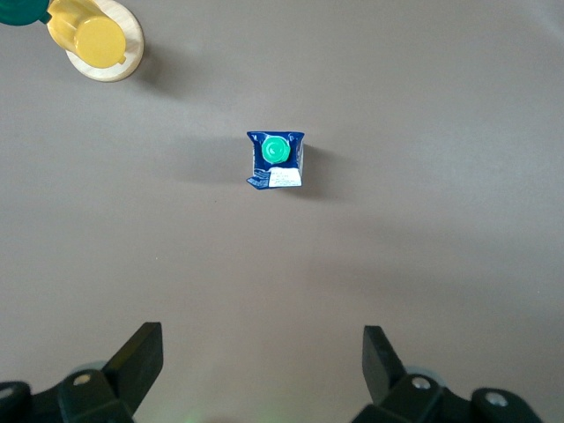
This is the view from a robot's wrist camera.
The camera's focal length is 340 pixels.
Along the gripper's pointing direction, would the green round cap near (275,145) lie beyond a 20 centimeters advance? Reply YES or NO.

YES

